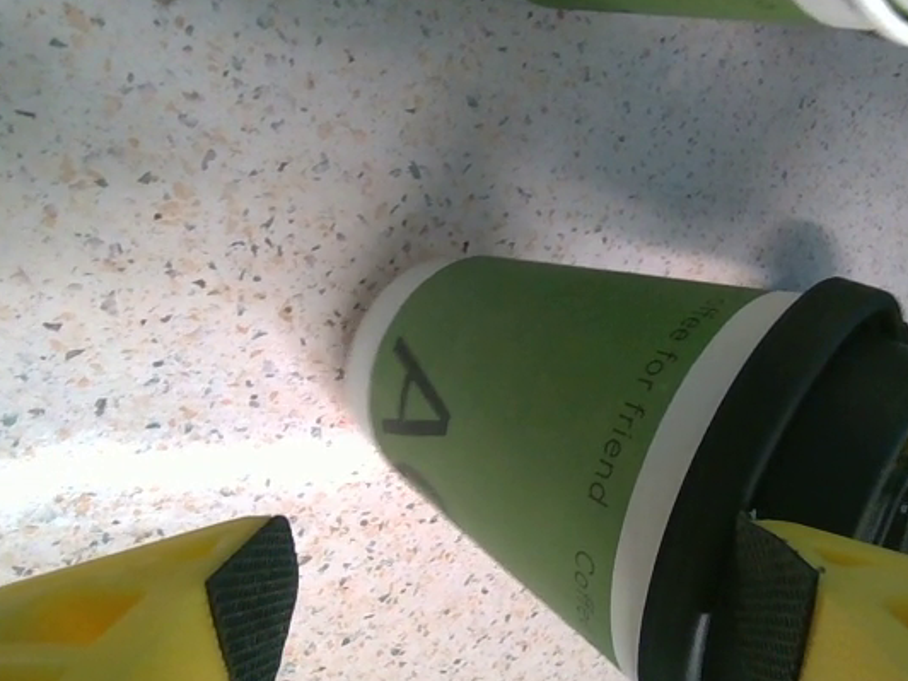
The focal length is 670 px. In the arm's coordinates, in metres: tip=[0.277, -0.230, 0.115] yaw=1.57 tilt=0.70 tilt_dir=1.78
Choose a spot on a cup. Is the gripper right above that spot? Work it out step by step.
Cup: pixel (555, 429)
Spot straight below the gripper: (254, 336)
Error right in the picture ≈ 0.024 m
Error up in the picture ≈ 0.003 m
Picture right, in the arm's axes = (cos(yaw), sin(yaw)) = (cos(1.57), sin(1.57)) = (0.001, 1.000)
Picture up, in the arm's axes = (-sin(yaw), cos(yaw)) = (-1.000, 0.001)
Move = error right × picture right + error up × picture up = 0.024 × (0.001, 1.000) + 0.003 × (-1.000, 0.001) = (-0.003, 0.024) m
Target = tip + move = (0.277, -0.230) + (-0.003, 0.024) = (0.274, -0.206) m
Distance to move = √((-0.003)² + 0.024²) = 0.024 m
Lined up (within 0.02 m)? 0.024 ≥ 0.02, so no
